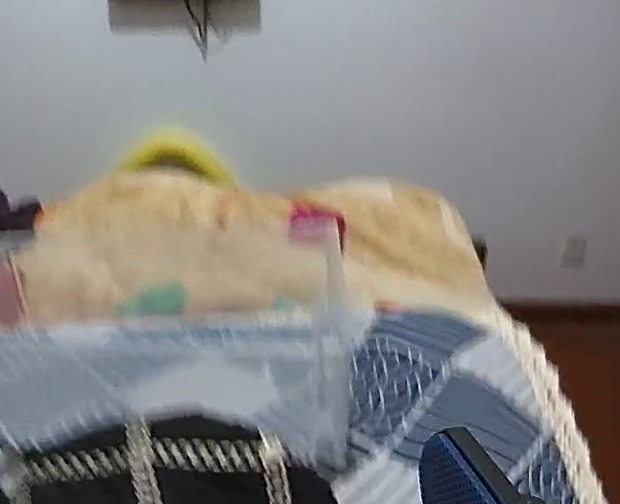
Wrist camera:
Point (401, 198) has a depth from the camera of 0.950 m.
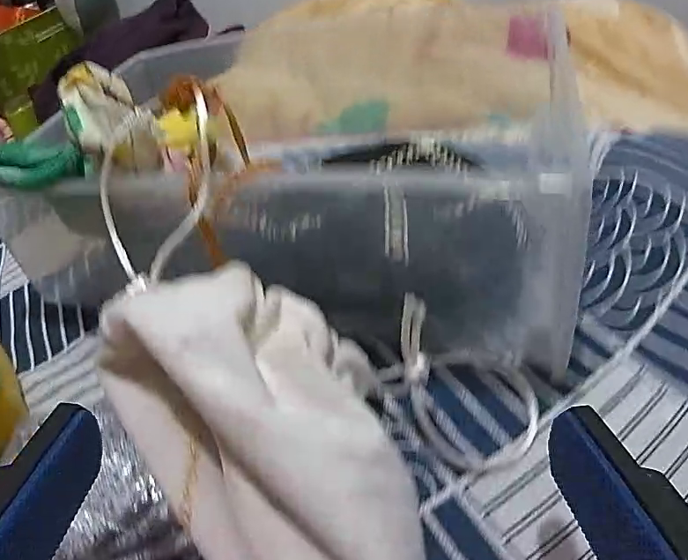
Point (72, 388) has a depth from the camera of 0.204 m.
